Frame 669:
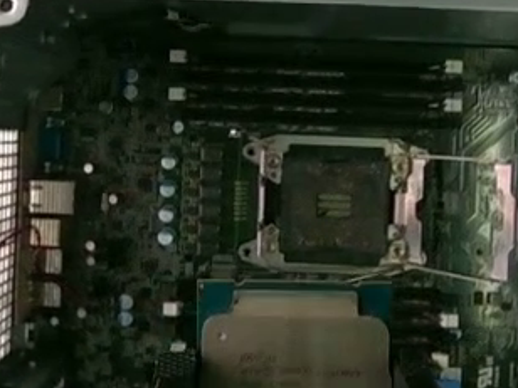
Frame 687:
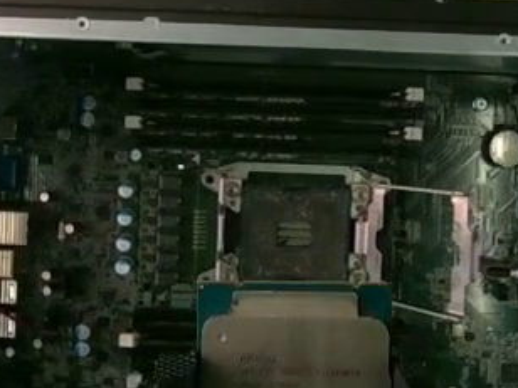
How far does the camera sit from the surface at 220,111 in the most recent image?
~36.1 centimetres

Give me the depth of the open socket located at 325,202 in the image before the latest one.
~37.1 centimetres

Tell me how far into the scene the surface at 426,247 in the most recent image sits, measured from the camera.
~37.0 centimetres

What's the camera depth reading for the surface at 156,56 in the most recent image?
~34.4 centimetres

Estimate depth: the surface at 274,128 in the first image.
~36.8 centimetres

